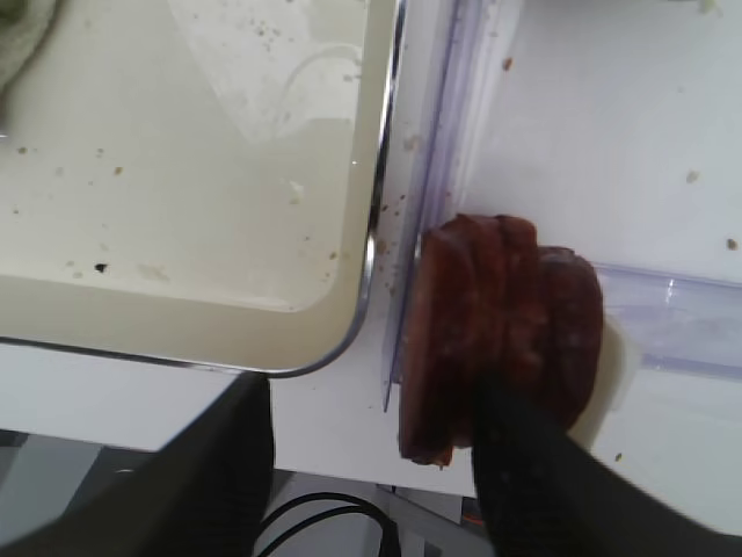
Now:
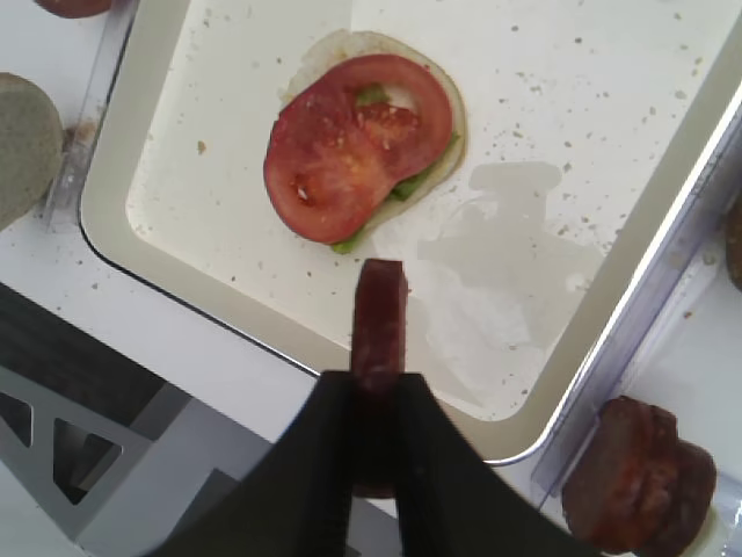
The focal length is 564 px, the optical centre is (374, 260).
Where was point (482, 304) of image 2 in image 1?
[226, 152]
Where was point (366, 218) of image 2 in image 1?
out of view
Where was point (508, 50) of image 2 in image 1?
out of view
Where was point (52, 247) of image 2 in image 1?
out of view
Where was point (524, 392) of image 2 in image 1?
[333, 256]
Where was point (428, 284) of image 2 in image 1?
[137, 149]
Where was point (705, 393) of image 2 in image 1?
[561, 170]
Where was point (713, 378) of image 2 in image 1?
[566, 145]
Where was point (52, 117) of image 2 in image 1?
out of view
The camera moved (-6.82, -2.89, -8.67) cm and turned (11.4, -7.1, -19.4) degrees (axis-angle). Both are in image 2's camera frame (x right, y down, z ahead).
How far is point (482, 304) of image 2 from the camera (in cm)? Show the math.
In image 1: (226, 152)
Lens distortion: small
Without the rotation = (226, 152) rotated by (-11.4, 7.1, 19.4) degrees = (324, 235)
Parallax in x = 324 − 482 = -158 px
Pixels from centre = 324 − 374 = -50 px
Depth = (focal length × move right − pixels from centre × move ahead) / parallax = (564 × (-6.82) − (-50) × (-8.67)) / (-158) = (-3846.48 − 433.5) / (-158) = -4279.98 / (-158) = 27.1 cm
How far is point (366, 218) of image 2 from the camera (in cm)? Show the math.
In image 1: out of view, so can't triangulate
Depth ≈ 25.0 cm
